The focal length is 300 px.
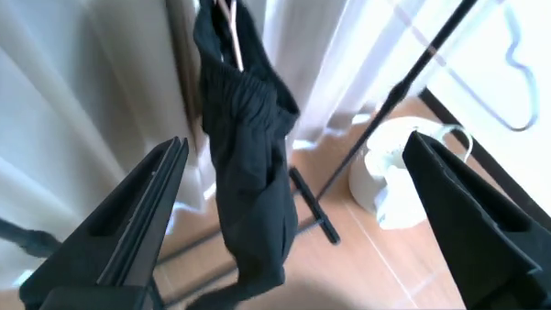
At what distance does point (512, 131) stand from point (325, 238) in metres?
1.104

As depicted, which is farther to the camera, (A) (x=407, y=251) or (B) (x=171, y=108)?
(A) (x=407, y=251)

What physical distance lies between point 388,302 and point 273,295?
1.652ft

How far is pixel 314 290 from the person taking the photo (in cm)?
123.4

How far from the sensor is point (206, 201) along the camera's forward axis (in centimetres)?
134.8

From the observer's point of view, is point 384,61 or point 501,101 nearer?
point 384,61

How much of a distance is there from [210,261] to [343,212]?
0.659 m

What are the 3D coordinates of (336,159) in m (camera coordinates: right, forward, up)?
(0.317, 1.565, -0.023)

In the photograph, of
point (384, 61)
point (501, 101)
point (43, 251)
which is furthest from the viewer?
point (501, 101)

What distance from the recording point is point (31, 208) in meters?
0.750

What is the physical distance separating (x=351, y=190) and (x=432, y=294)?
22.70 inches

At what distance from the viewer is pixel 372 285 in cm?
128.6

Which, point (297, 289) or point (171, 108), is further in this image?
point (297, 289)

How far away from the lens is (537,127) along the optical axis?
4.579 feet

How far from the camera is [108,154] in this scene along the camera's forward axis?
29.07 inches

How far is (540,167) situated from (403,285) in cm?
91.8

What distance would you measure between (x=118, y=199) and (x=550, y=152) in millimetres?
1856

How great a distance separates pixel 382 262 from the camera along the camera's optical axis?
1.347 metres

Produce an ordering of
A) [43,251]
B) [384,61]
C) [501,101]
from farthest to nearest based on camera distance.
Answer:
[501,101] → [384,61] → [43,251]

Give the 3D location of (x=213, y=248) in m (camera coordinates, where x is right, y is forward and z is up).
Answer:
(-0.268, 1.259, -0.400)

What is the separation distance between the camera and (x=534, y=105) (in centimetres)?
136.9

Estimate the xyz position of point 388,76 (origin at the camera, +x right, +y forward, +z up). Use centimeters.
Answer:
(46.8, 123.8, 32.5)

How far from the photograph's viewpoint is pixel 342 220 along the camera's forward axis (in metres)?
1.415
